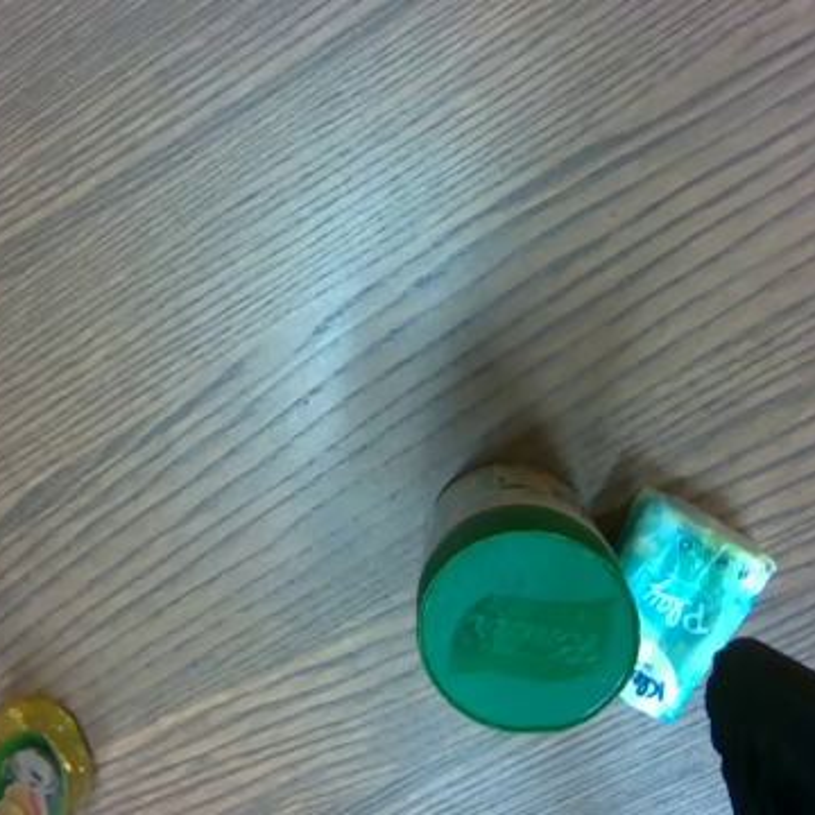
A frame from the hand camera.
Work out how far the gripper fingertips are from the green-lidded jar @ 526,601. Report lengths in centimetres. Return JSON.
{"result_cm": 13.1}

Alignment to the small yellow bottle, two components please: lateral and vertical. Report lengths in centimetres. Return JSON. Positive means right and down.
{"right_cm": -14.1, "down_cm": 19.9}

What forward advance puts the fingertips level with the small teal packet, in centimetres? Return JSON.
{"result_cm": 14.5}

